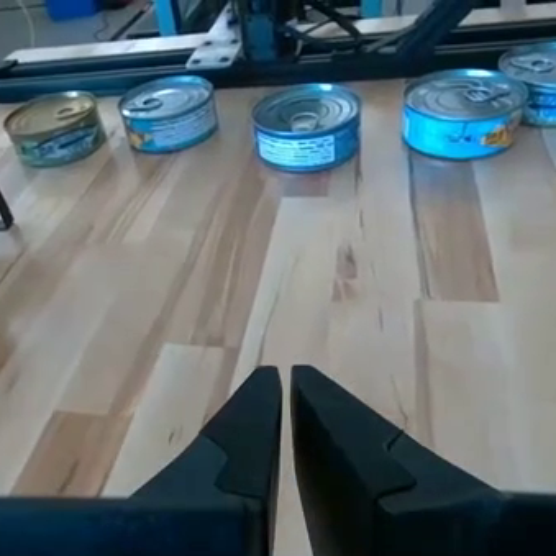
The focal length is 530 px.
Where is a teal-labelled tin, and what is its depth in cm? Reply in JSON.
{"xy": [166, 107], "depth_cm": 45.8}
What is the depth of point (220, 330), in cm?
29.5
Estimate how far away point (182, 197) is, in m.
0.40
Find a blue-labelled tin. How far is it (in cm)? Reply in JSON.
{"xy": [309, 115], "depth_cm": 40.8}
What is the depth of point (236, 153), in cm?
44.3
